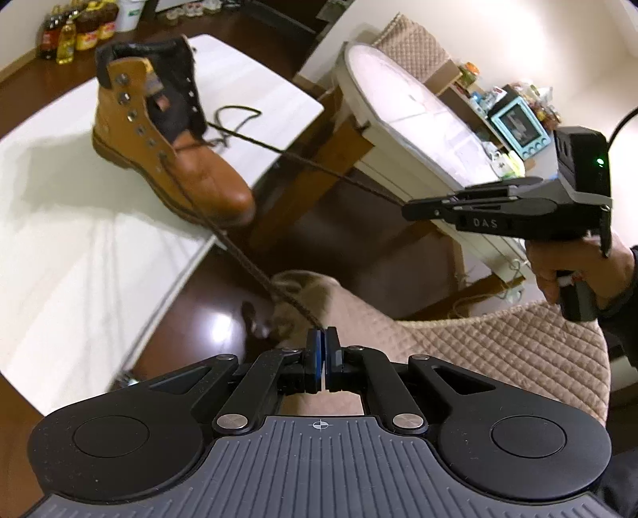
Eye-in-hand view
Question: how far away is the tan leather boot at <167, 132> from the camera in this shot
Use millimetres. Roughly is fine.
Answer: 293 millimeters

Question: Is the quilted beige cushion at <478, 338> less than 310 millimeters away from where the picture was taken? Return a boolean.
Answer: false

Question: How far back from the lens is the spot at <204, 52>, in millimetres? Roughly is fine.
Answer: 535 millimeters

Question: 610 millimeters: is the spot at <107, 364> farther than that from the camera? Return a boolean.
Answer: false

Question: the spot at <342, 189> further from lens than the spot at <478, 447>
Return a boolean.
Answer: true

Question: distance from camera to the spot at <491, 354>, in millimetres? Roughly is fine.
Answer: 663 millimeters

